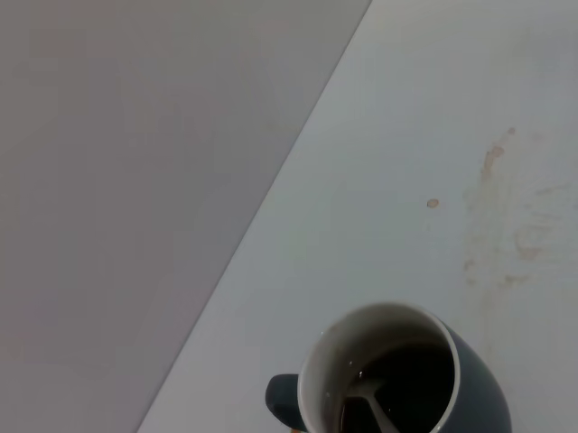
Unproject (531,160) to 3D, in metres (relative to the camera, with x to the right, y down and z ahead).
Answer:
(0.175, -0.042, 0.391)

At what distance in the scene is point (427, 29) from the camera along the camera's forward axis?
550mm

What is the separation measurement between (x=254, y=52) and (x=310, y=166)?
0.11 m

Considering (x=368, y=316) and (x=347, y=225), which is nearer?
(x=368, y=316)

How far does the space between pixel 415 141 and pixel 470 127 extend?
0.04 metres

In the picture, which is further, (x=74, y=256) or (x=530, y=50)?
(x=530, y=50)

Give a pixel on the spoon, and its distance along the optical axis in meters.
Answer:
(366, 397), 0.304 meters

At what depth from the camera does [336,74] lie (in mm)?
580

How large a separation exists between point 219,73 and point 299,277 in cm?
18.0

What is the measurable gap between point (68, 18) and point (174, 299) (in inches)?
8.64

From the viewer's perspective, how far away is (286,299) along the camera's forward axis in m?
0.43

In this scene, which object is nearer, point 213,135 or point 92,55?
point 92,55

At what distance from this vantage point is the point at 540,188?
0.37m

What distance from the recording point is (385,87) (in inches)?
20.75

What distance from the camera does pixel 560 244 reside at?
0.34m

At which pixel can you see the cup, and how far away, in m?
(479, 380), 0.248 m

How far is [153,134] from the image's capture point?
16.09 inches

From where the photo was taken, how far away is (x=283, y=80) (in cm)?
52.3

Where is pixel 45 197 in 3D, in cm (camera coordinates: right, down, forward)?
(-14.8, -1.4, 34.7)
